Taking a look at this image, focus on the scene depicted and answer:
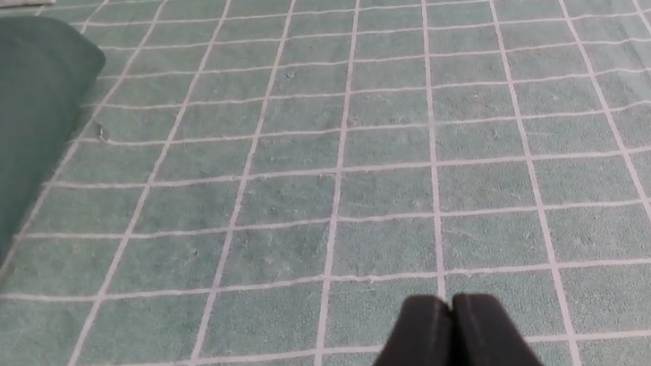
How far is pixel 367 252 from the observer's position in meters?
0.369

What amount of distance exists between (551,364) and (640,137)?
0.556ft

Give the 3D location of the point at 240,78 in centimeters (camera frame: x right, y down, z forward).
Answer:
(-5.3, -6.6, 51.9)

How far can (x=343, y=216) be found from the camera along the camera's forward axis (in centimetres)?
39.2

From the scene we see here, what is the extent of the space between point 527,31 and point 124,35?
0.922ft

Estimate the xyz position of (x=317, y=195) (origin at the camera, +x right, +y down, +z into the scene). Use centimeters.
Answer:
(-0.4, 0.6, 40.8)

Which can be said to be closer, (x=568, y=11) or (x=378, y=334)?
(x=378, y=334)

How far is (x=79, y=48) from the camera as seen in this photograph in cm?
49.4

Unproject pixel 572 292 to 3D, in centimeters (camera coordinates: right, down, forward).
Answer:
(10.3, 4.6, 33.1)

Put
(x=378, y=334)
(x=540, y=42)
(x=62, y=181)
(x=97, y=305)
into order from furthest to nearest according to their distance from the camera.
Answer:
(x=540, y=42), (x=62, y=181), (x=97, y=305), (x=378, y=334)

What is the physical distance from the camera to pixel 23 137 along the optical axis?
1.365 feet

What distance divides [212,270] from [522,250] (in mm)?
138

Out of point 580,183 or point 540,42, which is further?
point 540,42

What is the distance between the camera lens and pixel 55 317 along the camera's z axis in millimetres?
360

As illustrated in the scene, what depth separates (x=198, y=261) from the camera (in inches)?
14.91

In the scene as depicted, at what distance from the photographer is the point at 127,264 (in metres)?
0.382

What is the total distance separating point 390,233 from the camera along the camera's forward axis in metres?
0.377

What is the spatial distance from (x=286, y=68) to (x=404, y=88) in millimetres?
83

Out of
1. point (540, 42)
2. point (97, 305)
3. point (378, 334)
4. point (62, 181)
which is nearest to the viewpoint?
point (378, 334)

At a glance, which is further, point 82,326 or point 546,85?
point 546,85

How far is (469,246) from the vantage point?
36.2 cm

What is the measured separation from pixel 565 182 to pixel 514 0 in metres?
0.227

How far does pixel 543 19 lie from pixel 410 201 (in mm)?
222
